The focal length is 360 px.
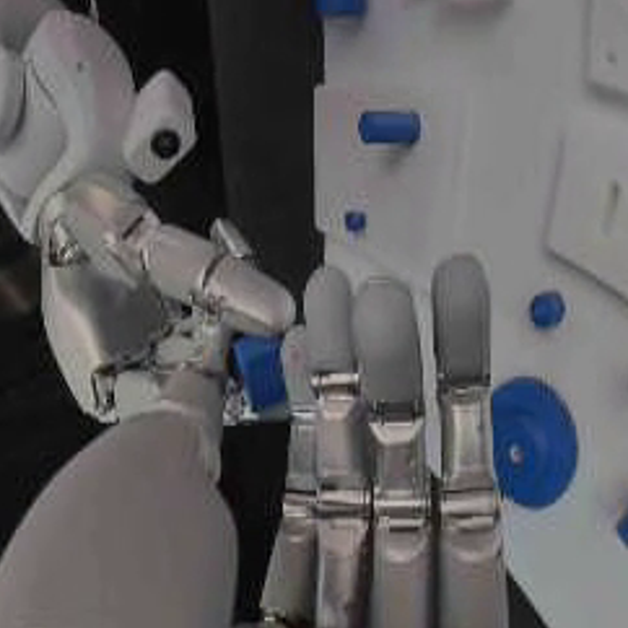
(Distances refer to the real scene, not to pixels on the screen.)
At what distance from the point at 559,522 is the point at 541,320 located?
0.110 meters

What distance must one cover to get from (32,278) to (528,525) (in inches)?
56.43

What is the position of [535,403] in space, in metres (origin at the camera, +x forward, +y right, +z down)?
(0.169, 0.119, 0.031)

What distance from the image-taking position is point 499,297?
19.3 cm

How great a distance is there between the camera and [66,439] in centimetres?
84.3

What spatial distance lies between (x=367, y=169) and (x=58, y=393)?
123.3cm

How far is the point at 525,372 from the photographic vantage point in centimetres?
18.7

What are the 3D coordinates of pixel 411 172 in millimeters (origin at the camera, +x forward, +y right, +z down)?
(224, 63, -74)

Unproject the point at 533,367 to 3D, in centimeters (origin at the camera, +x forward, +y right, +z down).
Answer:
(18.2, 12.4, 1.7)

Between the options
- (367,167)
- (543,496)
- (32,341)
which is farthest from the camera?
(32,341)

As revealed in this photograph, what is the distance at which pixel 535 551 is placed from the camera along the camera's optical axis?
19.7 cm

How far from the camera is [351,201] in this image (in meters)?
0.281

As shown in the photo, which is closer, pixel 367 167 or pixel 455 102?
pixel 455 102

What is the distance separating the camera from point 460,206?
0.201m

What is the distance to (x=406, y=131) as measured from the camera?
0.198m

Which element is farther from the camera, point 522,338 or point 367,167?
point 367,167

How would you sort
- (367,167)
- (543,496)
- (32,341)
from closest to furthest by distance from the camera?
(543,496) < (367,167) < (32,341)

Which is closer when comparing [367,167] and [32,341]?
[367,167]

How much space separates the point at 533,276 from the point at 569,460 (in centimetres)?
7.9

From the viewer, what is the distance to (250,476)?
2.544 ft

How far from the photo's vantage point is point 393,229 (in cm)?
25.0

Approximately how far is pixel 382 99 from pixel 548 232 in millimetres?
124

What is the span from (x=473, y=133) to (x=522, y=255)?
2.25 inches
